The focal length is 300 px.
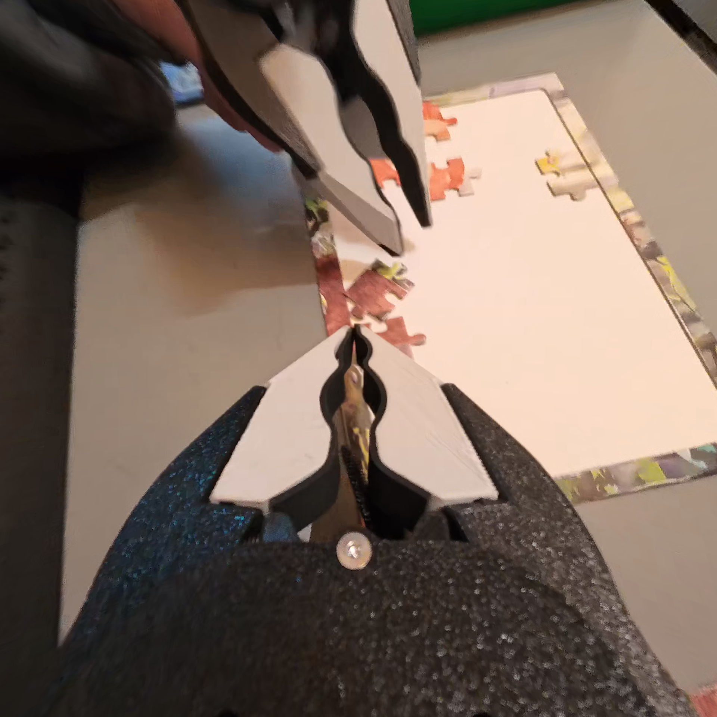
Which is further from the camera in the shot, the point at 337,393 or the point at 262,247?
the point at 262,247

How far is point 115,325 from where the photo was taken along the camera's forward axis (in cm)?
19.2

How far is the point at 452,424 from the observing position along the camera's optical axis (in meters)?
0.081

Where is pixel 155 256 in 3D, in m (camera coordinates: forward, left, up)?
(0.207, 0.140, 0.070)

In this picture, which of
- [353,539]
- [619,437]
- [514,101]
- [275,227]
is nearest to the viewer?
[353,539]

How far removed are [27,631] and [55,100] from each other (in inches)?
10.95

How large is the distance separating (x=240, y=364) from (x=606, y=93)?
343 millimetres

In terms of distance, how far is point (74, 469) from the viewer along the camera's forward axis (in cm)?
16.6

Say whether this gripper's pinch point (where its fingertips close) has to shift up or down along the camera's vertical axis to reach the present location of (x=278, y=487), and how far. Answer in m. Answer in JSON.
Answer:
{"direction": "down", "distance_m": 0.043}

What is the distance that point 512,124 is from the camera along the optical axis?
0.755 ft

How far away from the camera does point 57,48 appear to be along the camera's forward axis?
166 millimetres

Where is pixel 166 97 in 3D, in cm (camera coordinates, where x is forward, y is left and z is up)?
(21.2, 13.5, 18.4)

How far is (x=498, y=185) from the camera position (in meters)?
0.213

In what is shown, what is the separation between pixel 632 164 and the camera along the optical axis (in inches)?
8.39

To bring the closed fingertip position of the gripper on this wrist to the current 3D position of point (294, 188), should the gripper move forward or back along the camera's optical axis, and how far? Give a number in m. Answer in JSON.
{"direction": "forward", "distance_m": 0.069}

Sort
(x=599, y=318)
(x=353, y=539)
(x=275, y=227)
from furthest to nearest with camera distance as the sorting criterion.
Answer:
(x=275, y=227) → (x=599, y=318) → (x=353, y=539)

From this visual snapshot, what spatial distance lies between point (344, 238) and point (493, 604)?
202 mm

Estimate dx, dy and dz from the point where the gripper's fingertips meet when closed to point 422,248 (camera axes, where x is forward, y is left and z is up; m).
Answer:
(0.048, -0.043, 0.058)

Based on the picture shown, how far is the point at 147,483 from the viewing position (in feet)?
0.531

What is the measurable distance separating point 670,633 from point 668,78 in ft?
1.224

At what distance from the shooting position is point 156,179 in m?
0.229

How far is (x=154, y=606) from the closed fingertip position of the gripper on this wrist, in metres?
0.123

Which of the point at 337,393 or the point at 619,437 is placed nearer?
the point at 337,393

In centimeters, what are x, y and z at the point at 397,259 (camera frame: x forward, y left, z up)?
(19.9, -2.6, 6.5)

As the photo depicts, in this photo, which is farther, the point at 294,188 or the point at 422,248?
the point at 294,188

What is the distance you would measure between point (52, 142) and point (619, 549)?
401 millimetres

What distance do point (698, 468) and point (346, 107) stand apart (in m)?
0.263
